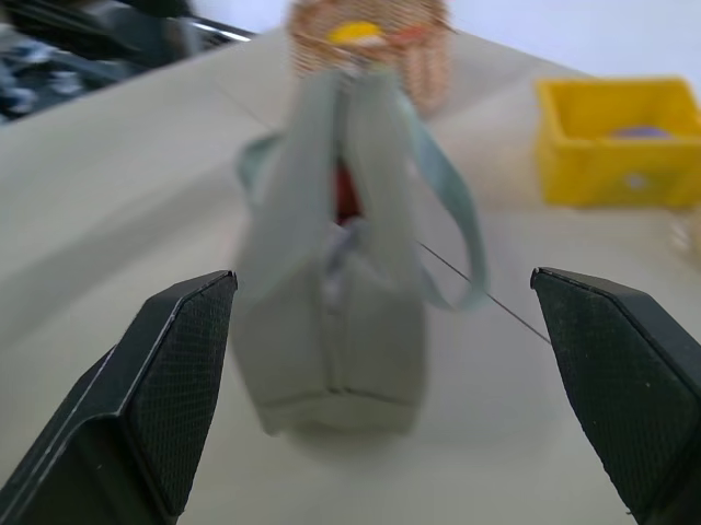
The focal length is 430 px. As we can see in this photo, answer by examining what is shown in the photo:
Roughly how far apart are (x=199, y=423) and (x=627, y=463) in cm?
7.2

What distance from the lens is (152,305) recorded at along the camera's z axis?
7.4 cm

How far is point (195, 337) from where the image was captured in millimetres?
77

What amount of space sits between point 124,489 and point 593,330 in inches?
3.16

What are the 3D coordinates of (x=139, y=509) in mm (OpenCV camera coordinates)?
(-30, 36, 62)

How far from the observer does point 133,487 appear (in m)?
0.06

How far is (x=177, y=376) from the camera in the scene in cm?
6.9

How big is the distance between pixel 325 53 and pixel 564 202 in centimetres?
29.7

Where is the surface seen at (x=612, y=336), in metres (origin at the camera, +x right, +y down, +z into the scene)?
(0.045, 0.013, 0.072)

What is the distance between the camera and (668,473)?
61 mm

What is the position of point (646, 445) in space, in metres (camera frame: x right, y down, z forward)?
(0.046, 0.028, 0.065)

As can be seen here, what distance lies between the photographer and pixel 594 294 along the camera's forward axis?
0.08 meters

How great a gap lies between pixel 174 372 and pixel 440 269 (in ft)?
1.01

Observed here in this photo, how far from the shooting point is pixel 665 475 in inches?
2.42

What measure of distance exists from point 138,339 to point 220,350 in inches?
1.11

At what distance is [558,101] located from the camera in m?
0.41

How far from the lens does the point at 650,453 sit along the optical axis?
0.07 m
